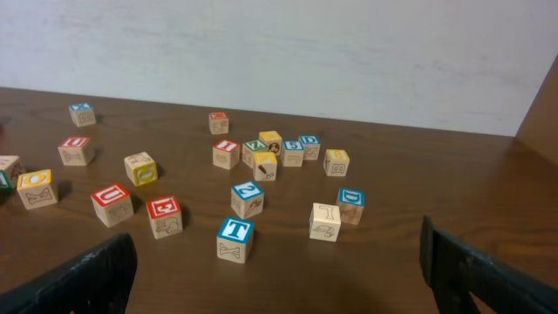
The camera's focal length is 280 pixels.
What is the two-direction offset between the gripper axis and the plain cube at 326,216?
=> right by 55 mm and down by 120 mm
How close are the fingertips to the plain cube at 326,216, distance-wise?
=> ~227 mm
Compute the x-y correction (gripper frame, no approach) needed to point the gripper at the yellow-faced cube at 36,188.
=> left by 265 mm and down by 90 mm
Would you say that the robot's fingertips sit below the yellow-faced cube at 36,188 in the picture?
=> yes
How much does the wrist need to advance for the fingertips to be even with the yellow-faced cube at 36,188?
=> ~191 mm
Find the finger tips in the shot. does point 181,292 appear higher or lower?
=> lower
